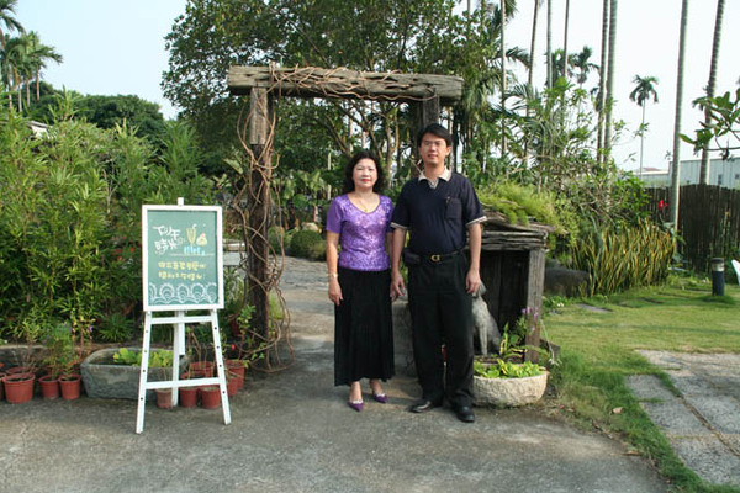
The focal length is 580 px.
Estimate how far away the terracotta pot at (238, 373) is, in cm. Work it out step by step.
Edge pixels: (226, 360), (244, 384)
Real size ≈ 22.9 cm
Apparent size = √((244 − 226)² + (384 − 360)²) = 30 px
Distance from the camera = focal length × real size ÷ apparent size = 580 × 22.9 ÷ 30 = 442.7 cm
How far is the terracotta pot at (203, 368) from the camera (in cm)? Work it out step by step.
Edge pixels: (189, 368), (213, 368)
Real size ≈ 18.3 cm
Apparent size = 213 − 189 = 24 px
Distance from the camera = focal length × real size ÷ apparent size = 580 × 18.3 ÷ 24 = 442.2 cm
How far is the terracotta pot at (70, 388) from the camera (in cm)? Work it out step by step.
Edge pixels: (70, 374), (70, 400)
Real size ≈ 18.6 cm
Apparent size = 400 − 374 = 26 px
Distance from the camera = focal length × real size ÷ apparent size = 580 × 18.6 ÷ 26 = 414.9 cm
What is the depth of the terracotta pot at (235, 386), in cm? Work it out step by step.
Edge pixels: (232, 372), (232, 396)
Real size ≈ 17.7 cm
Apparent size = 396 − 372 = 24 px
Distance from the camera = focal length × real size ÷ apparent size = 580 × 17.7 ÷ 24 = 427.8 cm
